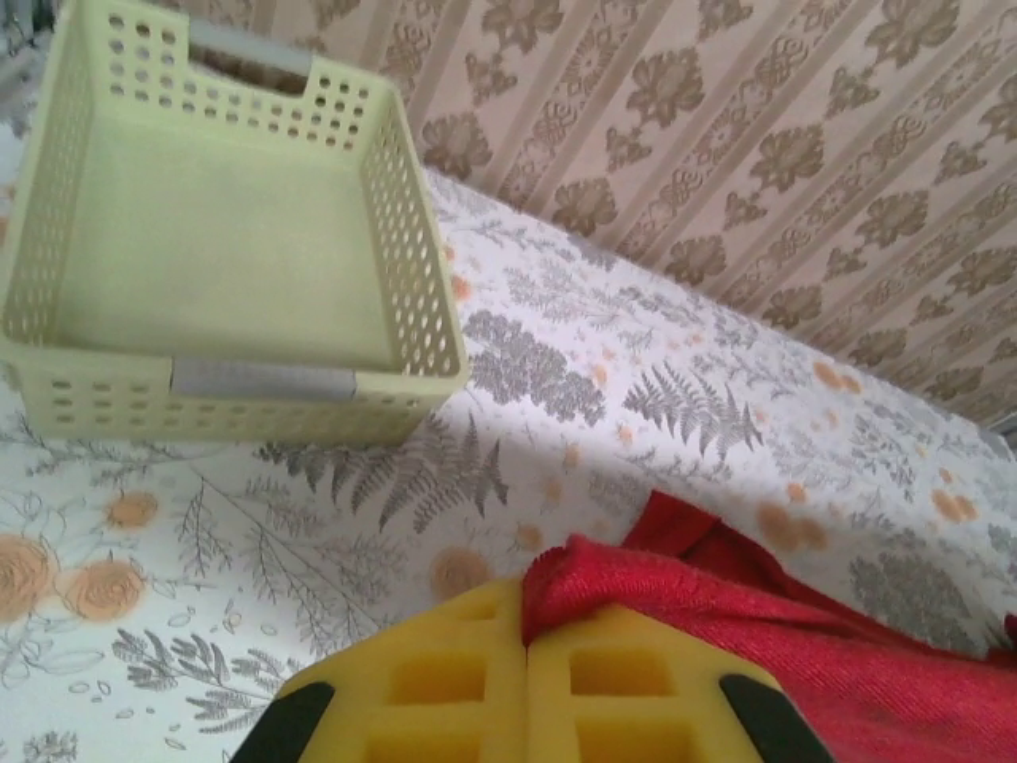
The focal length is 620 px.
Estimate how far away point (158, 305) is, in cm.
37.0
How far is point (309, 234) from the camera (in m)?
0.461
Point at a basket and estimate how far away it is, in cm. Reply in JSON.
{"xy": [224, 271], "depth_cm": 40.7}
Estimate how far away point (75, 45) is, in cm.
37.0
